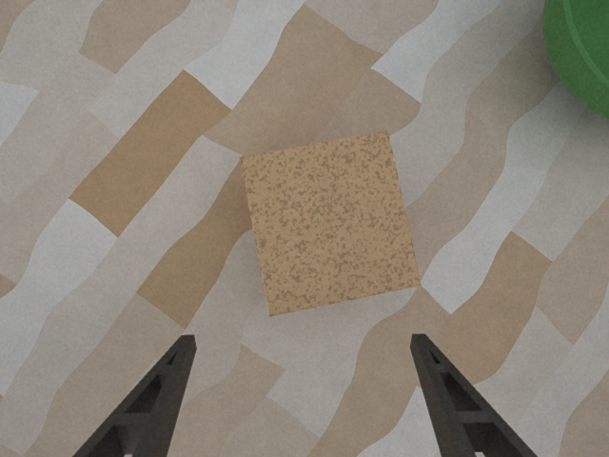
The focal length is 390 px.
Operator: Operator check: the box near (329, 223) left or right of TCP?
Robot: right
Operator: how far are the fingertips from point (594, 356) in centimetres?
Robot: 16.6
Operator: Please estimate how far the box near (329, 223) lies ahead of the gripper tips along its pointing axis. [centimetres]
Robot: 4.1
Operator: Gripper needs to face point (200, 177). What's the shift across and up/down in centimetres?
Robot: left 5.2, then up 2.8
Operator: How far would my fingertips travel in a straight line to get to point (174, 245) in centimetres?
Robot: 9.4
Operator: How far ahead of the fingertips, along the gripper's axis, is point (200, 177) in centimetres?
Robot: 8.8
